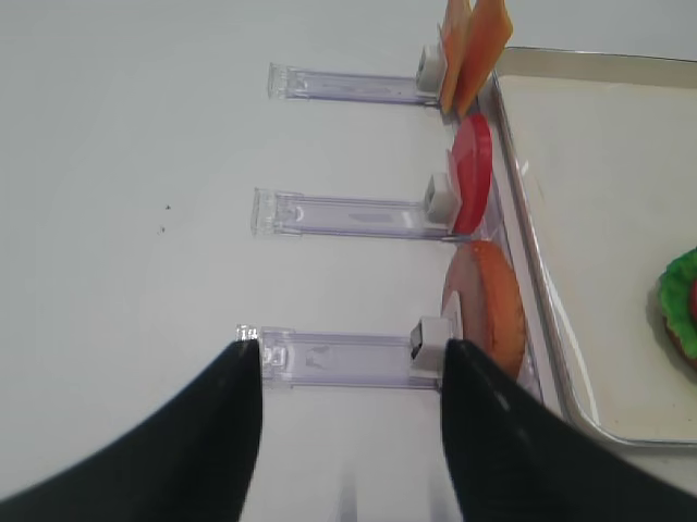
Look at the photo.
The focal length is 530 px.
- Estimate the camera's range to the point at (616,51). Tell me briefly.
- Its depth is about 0.536 m.
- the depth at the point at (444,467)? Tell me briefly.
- The depth is 0.299 m.
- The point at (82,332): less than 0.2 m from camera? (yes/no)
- No.
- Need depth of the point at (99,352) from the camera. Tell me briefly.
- The point at (99,352) sits about 0.322 m away.
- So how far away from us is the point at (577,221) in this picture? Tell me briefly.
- The point at (577,221) sits about 0.411 m away.
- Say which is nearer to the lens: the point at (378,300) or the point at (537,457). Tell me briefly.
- The point at (537,457), I think.
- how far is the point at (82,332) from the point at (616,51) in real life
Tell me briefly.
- Somewhere around 0.535 m.
